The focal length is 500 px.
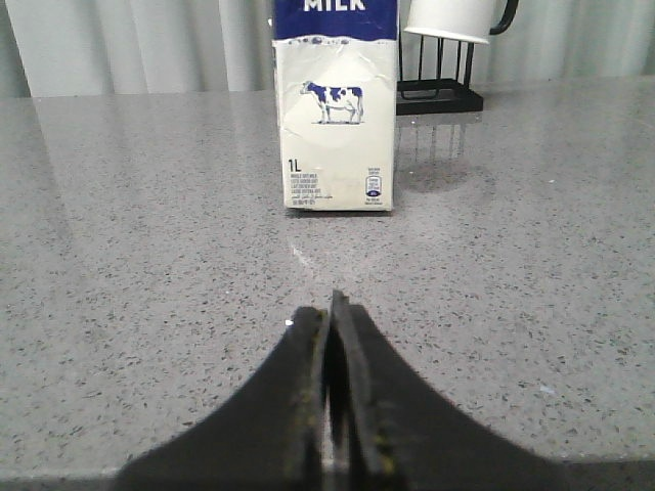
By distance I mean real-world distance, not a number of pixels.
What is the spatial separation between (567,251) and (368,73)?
0.158 m

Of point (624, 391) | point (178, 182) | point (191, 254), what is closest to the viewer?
point (624, 391)

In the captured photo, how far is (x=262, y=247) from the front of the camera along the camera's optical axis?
0.312 m

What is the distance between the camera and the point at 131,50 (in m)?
0.725

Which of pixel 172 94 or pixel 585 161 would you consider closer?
pixel 585 161

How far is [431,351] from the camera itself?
0.221 metres

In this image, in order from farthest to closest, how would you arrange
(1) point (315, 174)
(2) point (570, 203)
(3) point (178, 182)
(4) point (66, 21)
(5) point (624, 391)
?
(4) point (66, 21) → (3) point (178, 182) → (2) point (570, 203) → (1) point (315, 174) → (5) point (624, 391)

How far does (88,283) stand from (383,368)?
24.1 cm

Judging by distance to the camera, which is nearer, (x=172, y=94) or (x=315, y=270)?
(x=315, y=270)

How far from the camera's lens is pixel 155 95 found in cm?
73.1

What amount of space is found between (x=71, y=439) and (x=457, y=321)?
0.168 meters

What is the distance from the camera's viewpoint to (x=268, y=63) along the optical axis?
751 mm

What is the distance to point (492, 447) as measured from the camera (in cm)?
6.4

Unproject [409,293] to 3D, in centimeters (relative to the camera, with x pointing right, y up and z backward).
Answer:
(4.2, -3.7, -26.1)

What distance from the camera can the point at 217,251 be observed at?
30.9 cm

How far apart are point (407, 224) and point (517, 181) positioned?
4.63 inches

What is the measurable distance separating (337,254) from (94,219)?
0.593ft

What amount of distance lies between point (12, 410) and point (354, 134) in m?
0.227

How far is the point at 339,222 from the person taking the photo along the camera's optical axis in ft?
1.112

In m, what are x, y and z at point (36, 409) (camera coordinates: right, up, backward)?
(-0.115, -0.074, -0.199)

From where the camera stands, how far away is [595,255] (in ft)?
0.949

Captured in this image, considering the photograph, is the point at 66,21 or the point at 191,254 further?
the point at 66,21

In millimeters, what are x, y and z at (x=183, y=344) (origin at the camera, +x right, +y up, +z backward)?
(-66, -56, -231)
